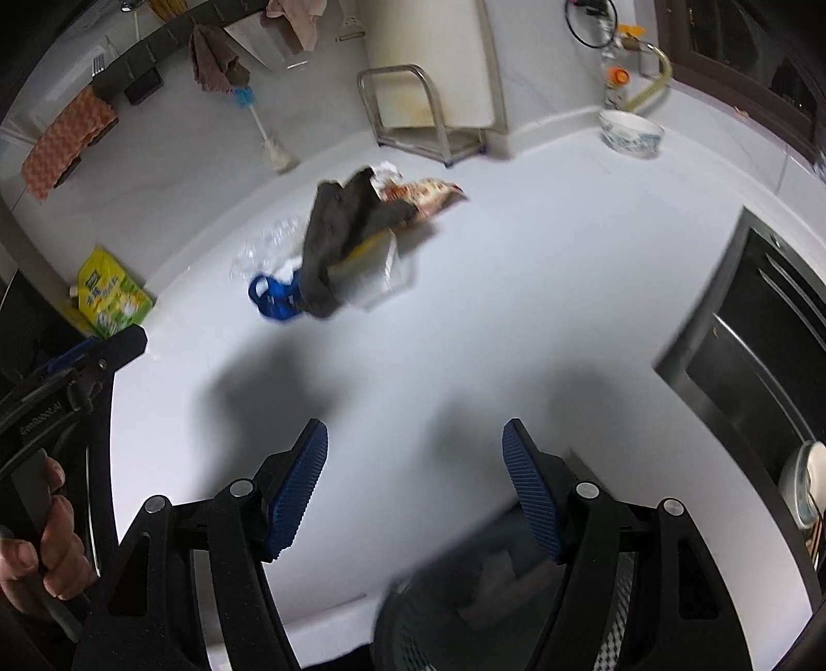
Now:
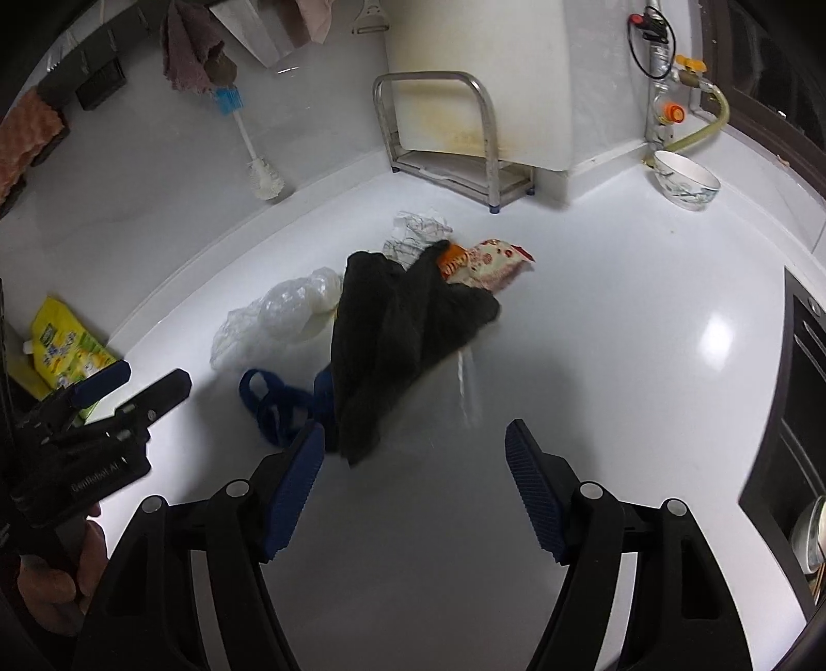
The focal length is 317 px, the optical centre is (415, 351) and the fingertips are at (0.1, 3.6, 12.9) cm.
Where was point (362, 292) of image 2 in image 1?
[321, 202]
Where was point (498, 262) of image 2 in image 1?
[434, 193]
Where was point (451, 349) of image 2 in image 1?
[373, 232]
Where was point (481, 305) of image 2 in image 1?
[400, 209]
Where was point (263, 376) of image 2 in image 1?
[266, 280]
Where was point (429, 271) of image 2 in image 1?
[360, 185]
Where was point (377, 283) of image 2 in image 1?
[329, 196]
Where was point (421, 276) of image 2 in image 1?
[351, 187]
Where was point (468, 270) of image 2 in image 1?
[409, 199]
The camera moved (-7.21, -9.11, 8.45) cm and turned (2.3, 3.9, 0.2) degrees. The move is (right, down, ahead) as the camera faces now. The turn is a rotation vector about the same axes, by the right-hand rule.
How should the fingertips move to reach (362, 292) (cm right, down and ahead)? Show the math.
Match in image 1: (321, 202)
Lens distortion: too large to triangulate
Estimated depth ~ 16.2 cm
Right of the camera = (x - centre x) * depth / focal length = (362 - 415) * 16.2 / 317 = -2.7 cm
Down from the camera = (y - centre y) * depth / focal length = (292 - 351) * 16.2 / 317 = -3.0 cm
From the fingertips = (right, down, depth) - fingertips = (-2.7, -3.0, 16.2) - (0.1, 3.6, 12.9) = (-2.8, -6.6, 3.3) cm
Between the fingers? no
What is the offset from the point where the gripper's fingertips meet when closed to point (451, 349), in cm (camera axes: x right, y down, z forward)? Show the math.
Match in image 1: (373, 232)
Lens distortion: too large to triangulate
Estimated depth ~ 17.5 cm
Right of the camera = (x - centre x) * depth / focal length = (451 - 415) * 17.5 / 317 = 2.0 cm
Down from the camera = (y - centre y) * depth / focal length = (349 - 351) * 17.5 / 317 = -0.1 cm
From the fingertips = (right, down, depth) - fingertips = (2.0, -0.1, 17.5) - (0.1, 3.6, 12.9) = (1.9, -3.7, 4.6) cm
Between the fingers? no
